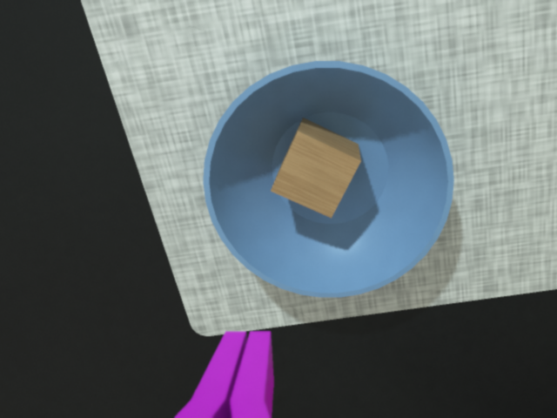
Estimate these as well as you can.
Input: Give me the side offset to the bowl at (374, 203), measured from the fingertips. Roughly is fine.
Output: right: 4 cm
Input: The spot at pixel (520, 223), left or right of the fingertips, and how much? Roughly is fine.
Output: right: 13 cm
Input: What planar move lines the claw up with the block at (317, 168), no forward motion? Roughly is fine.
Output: right: 1 cm, then up: 2 cm
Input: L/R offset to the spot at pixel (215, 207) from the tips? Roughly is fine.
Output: left: 4 cm
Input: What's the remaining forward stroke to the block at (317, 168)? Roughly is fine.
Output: 12 cm
